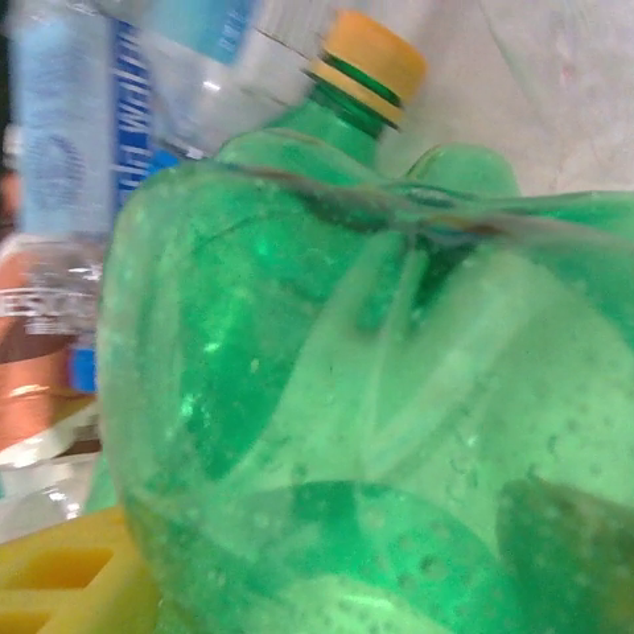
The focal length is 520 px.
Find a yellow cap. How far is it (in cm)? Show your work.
Pixel: (359, 40)
Endpoints: (326, 37), (415, 91)
Apparent span = sqrt((415 - 326)^2 + (91 - 37)^2) = 104 px
True span ≈ 2.9 cm
Distance = focal length * true span / apparent span = 520 * 2.9 / 104 = 14.5 cm
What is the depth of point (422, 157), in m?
0.16
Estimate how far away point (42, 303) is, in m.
0.22
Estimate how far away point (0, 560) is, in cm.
6.5
